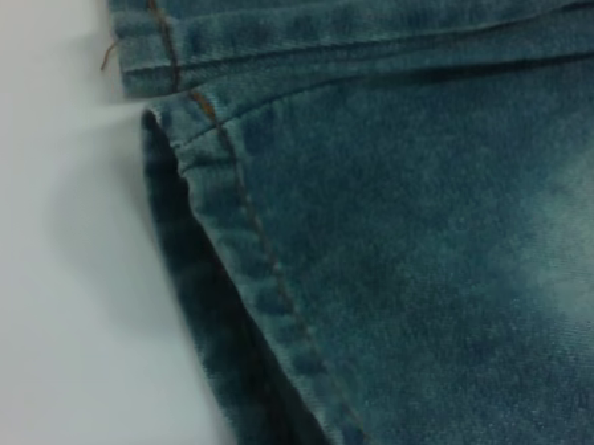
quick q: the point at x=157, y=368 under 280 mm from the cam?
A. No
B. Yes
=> B
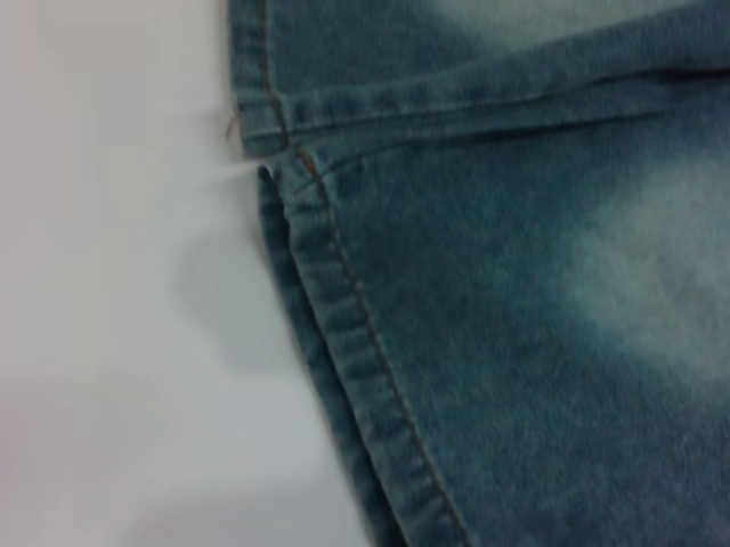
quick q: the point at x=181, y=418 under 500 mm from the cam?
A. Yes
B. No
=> A
